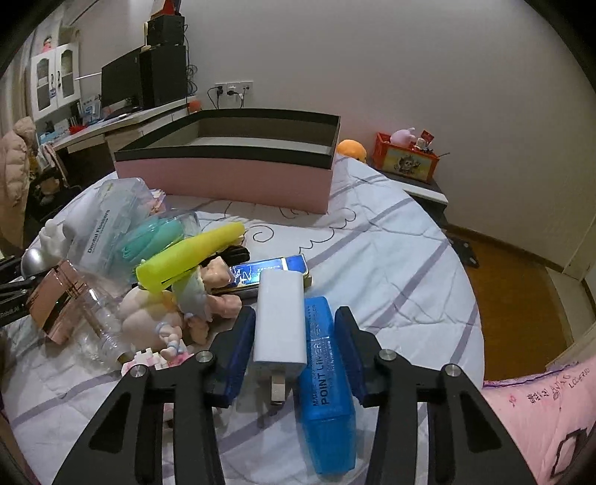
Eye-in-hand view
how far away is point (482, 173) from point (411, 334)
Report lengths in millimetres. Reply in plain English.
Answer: Somewhere around 1588 millimetres.
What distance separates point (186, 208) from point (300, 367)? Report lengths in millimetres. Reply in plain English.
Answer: Straight line: 194 millimetres.
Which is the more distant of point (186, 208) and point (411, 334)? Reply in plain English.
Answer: Point (186, 208).
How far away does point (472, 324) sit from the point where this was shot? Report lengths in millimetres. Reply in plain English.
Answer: Its depth is about 131 millimetres.
